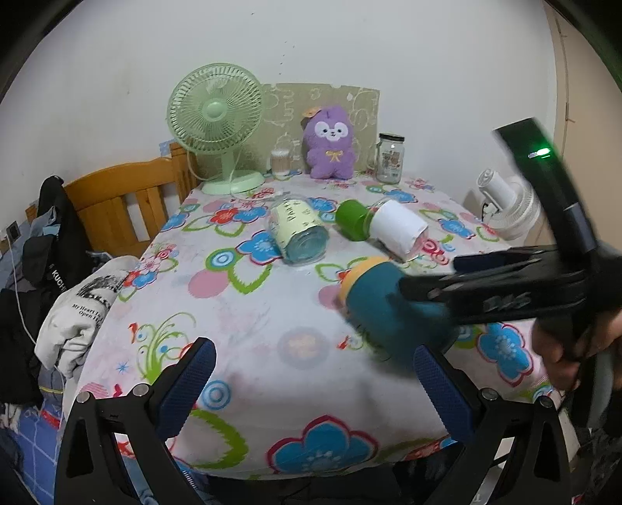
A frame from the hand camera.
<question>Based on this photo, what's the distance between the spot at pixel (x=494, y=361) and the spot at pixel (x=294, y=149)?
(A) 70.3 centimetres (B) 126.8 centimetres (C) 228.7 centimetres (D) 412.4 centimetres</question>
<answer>A</answer>
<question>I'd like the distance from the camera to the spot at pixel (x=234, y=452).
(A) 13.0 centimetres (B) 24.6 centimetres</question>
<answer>A</answer>
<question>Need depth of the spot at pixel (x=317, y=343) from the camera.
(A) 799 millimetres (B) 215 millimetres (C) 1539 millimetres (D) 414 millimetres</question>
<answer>B</answer>
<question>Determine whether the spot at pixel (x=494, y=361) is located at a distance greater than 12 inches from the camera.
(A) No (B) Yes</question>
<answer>A</answer>
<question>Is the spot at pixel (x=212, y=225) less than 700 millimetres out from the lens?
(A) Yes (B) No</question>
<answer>A</answer>
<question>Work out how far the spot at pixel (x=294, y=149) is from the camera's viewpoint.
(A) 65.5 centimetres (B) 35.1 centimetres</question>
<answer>A</answer>
